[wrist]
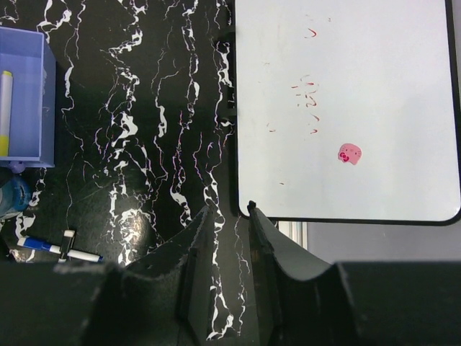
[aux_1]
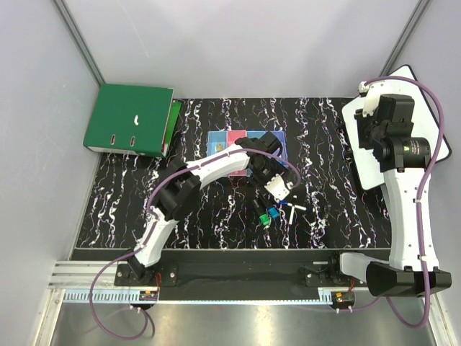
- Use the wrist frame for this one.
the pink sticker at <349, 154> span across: 3 centimetres.
